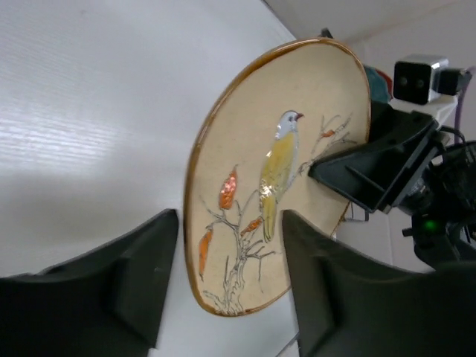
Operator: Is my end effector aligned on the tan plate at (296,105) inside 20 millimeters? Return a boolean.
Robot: false
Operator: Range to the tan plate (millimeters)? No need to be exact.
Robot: 183 millimeters
